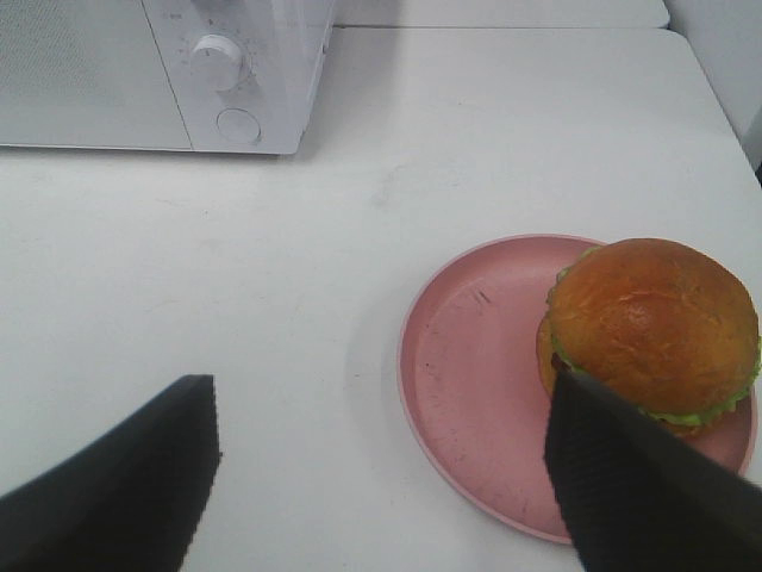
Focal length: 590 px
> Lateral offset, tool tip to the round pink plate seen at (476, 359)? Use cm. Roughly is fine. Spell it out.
Right by seven centimetres
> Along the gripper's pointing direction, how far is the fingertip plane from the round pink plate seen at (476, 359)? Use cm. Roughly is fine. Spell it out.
Twenty-five centimetres
